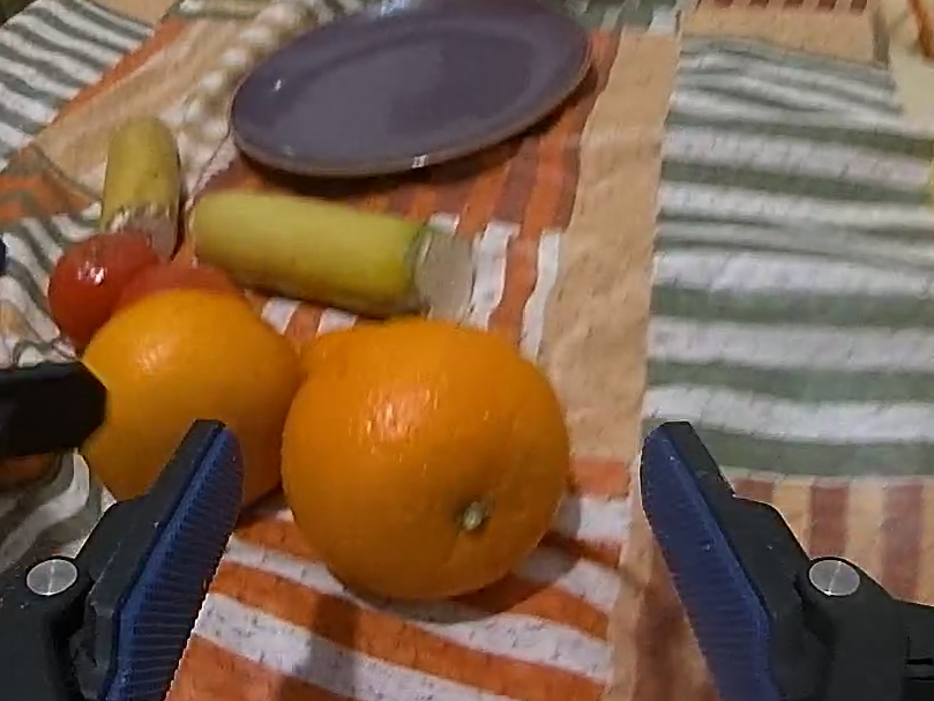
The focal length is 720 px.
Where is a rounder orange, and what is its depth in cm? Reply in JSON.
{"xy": [425, 471], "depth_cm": 14.0}
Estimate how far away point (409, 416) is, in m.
0.144
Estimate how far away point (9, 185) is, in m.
0.347
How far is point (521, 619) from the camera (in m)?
0.159
